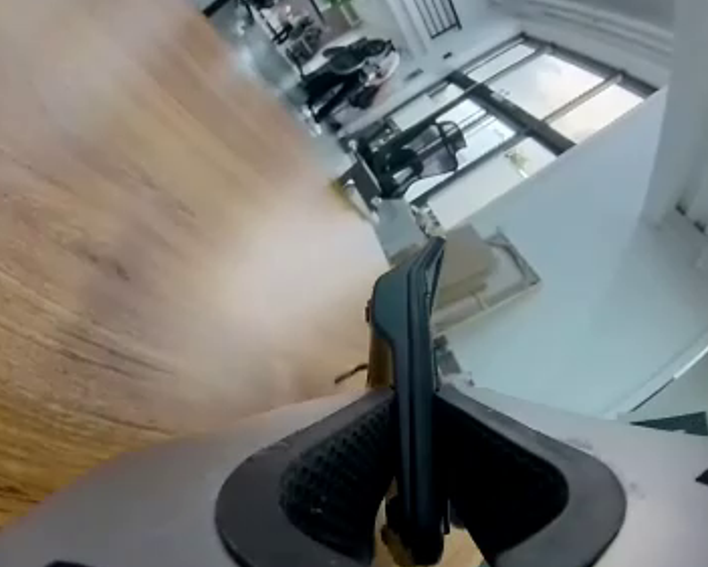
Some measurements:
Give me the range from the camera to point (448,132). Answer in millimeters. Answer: 2091
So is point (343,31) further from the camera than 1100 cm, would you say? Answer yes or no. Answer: no
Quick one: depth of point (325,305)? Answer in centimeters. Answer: 40
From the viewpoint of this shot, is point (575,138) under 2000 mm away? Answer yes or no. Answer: no
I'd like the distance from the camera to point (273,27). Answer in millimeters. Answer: 4798
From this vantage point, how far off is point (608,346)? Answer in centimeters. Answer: 198
